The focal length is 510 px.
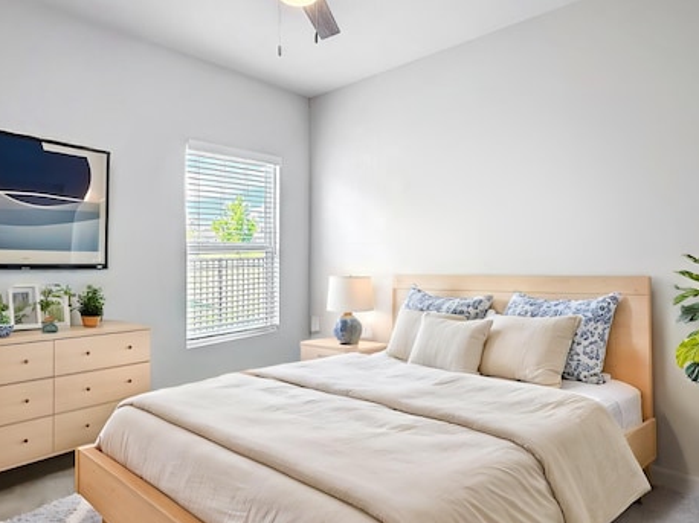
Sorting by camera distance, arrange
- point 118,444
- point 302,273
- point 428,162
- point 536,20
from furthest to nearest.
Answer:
point 302,273 → point 428,162 → point 536,20 → point 118,444

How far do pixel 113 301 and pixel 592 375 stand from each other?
2.97m

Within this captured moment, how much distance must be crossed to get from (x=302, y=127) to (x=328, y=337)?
1961 mm

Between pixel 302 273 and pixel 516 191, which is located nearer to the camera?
pixel 516 191

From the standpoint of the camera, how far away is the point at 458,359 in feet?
9.60

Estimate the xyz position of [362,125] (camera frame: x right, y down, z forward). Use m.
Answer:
(0.10, -1.17, 4.39)

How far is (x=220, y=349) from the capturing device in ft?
13.4

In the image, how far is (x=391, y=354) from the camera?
3.34 m

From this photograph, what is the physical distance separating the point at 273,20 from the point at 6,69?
1629 mm

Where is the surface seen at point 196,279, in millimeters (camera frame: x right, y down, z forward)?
(-1196, 140, 3919)

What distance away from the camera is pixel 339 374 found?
2.76 metres

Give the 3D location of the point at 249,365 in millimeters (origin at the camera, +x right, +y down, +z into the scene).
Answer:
(-853, 872, 4325)

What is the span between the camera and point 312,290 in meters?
4.83

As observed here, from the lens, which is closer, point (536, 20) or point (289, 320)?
point (536, 20)

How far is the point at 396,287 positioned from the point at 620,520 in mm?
2044

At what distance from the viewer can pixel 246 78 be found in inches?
166

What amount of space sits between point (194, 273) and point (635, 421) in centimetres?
298

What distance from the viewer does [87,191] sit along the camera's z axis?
3225 millimetres

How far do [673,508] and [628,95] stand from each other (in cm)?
219

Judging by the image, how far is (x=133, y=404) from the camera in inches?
88.1

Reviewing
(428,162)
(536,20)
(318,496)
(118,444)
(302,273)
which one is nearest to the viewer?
(318,496)

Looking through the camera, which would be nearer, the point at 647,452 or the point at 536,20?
the point at 647,452

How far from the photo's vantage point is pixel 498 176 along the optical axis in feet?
11.8
